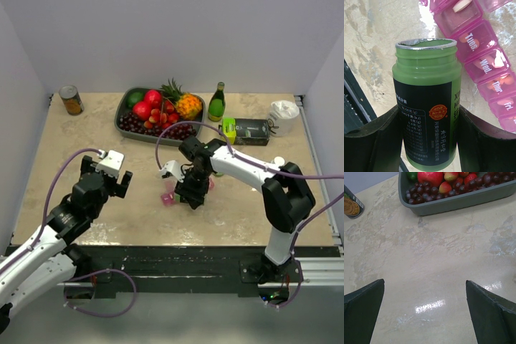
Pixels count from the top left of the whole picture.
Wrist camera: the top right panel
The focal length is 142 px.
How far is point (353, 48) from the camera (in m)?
0.20
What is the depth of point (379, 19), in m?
0.16
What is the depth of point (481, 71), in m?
0.15
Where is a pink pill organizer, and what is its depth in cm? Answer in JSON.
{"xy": [490, 68], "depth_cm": 14.3}
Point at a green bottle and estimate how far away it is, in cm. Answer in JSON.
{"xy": [425, 100], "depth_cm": 8.8}
